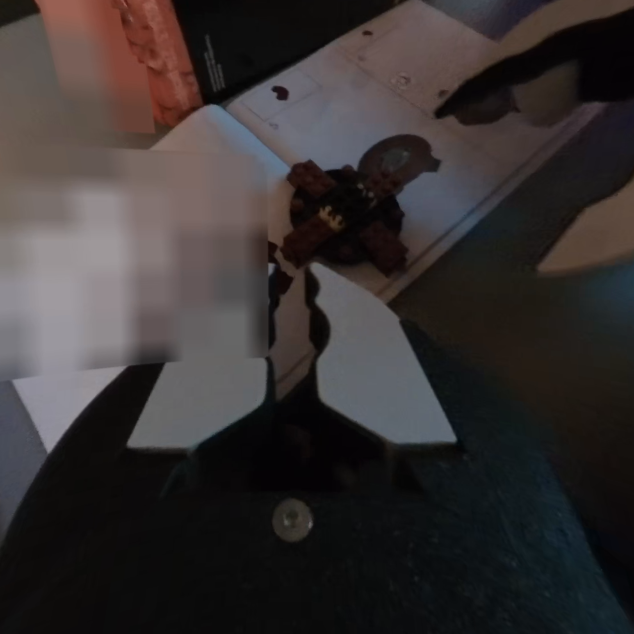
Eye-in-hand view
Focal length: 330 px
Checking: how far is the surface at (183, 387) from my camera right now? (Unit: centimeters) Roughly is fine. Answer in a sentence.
The camera is separated from the surface at (183, 387) by 8 centimeters.
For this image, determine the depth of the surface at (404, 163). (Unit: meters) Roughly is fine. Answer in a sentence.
The distance from the camera to the surface at (404, 163) is 0.21 meters.
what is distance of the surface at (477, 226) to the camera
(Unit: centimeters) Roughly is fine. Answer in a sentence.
The surface at (477, 226) is at a depth of 20 centimeters.
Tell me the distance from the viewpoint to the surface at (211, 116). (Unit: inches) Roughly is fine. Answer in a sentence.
In this image, the depth of the surface at (211, 116) is roughly 8 inches.
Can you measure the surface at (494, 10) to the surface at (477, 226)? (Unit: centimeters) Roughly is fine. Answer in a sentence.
The straight-line distance between the surface at (494, 10) and the surface at (477, 226) is 21 centimeters.
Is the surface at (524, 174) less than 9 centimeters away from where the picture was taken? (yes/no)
no
